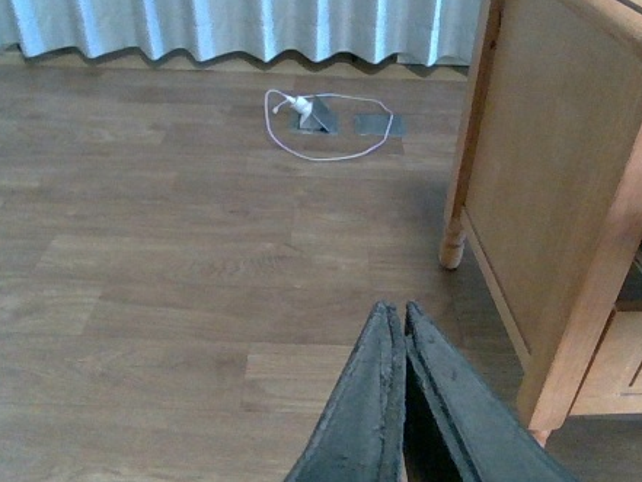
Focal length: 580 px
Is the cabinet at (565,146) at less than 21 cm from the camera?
No.
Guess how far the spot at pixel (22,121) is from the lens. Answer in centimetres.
141.8 cm.
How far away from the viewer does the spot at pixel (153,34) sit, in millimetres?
1643 mm.
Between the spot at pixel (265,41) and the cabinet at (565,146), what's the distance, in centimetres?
129.5 cm.
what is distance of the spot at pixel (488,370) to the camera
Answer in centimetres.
79.9 cm.
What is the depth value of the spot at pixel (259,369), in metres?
0.802 m.
